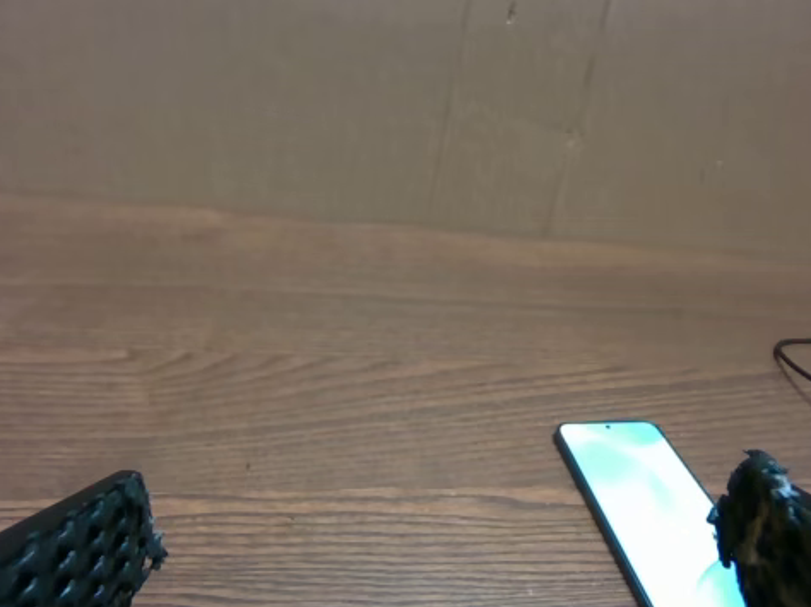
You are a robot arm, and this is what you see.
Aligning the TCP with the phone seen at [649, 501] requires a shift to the right.
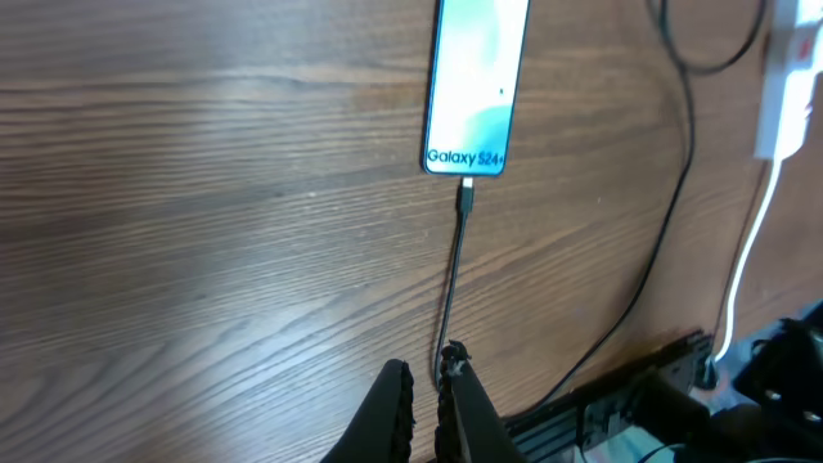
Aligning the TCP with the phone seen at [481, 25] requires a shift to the right.
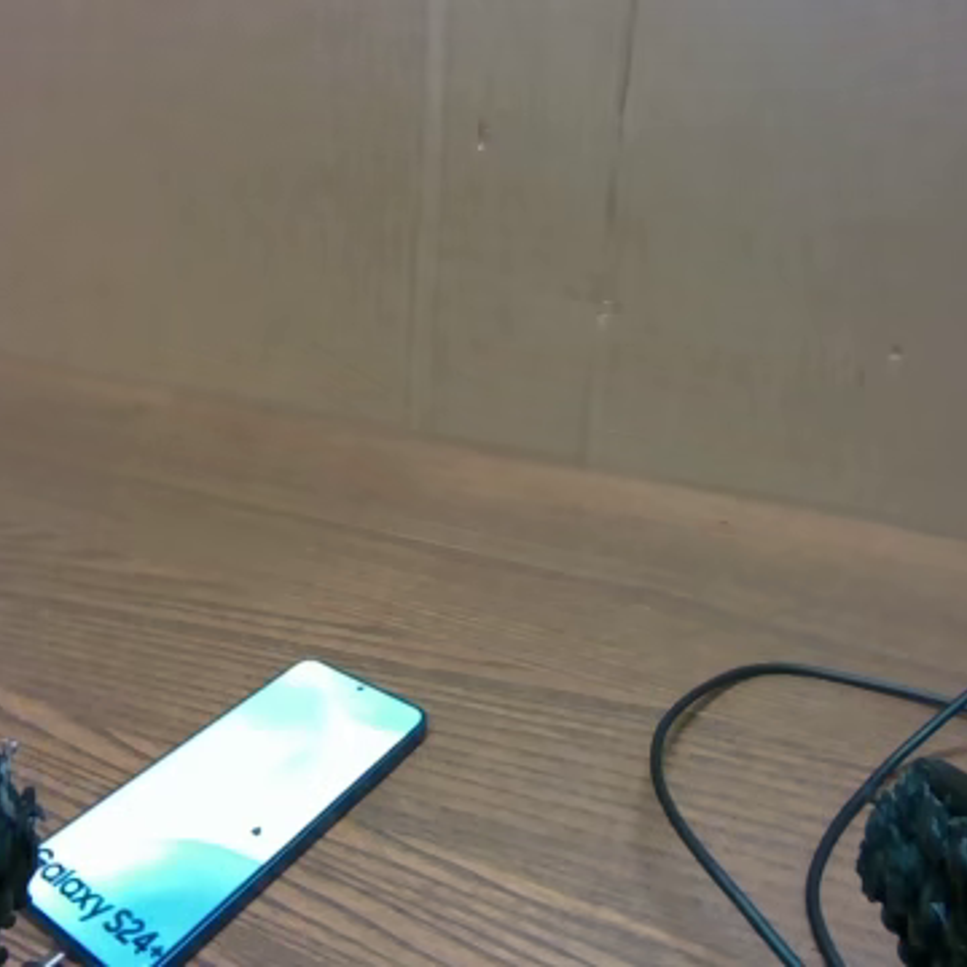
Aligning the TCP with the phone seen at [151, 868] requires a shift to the left.
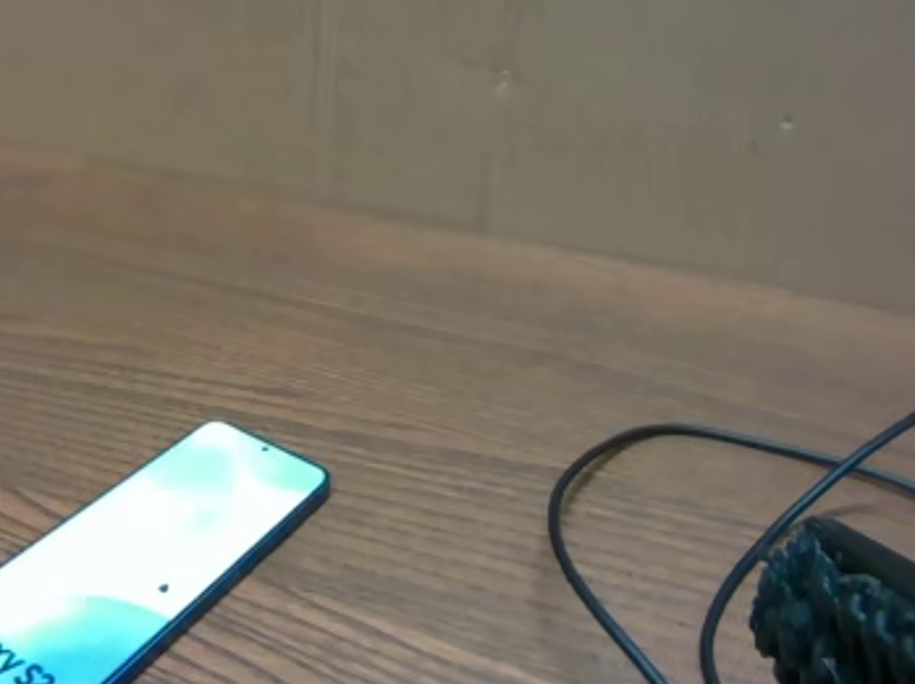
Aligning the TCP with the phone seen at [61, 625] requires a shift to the left.
